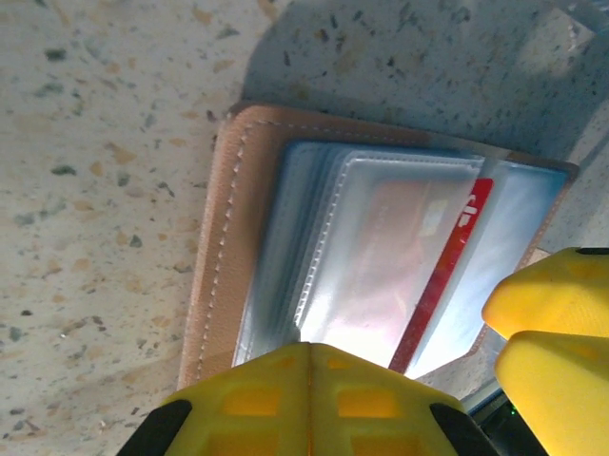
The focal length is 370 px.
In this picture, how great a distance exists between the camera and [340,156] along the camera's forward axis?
0.226ft

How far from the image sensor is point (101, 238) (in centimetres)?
6.2

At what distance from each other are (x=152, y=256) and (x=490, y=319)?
0.106m

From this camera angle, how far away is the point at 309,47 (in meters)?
0.068

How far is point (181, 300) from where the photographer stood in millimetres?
79

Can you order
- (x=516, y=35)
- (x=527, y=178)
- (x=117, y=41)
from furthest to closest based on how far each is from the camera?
(x=527, y=178) → (x=516, y=35) → (x=117, y=41)

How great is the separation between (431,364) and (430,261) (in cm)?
6.9

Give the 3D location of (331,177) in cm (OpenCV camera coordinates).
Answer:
(0.5, -0.9, 7.0)

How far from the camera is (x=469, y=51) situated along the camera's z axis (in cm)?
9.5

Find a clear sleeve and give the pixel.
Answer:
[381, 247]

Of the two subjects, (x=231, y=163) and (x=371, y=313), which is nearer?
(x=231, y=163)

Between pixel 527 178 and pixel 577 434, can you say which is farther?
pixel 527 178

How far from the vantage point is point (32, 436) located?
2.88 inches

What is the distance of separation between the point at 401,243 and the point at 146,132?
64 millimetres

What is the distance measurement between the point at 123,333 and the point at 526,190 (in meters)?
0.133

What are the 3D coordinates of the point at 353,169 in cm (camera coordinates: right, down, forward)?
(0.9, -1.1, 7.1)

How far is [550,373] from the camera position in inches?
3.32

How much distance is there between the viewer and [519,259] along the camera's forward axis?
0.161 m
